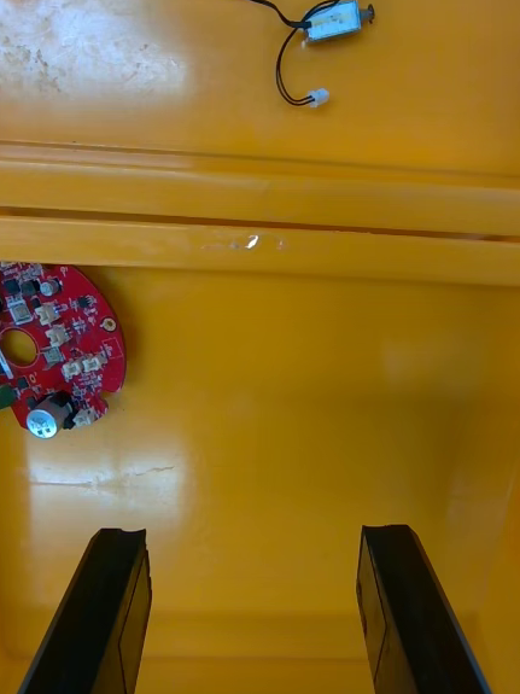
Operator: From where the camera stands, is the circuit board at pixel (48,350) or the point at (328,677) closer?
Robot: The circuit board at pixel (48,350).
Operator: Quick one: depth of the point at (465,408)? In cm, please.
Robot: Roughly 25.2 centimeters.
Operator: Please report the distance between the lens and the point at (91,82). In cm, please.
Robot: Roughly 19.2 centimeters.
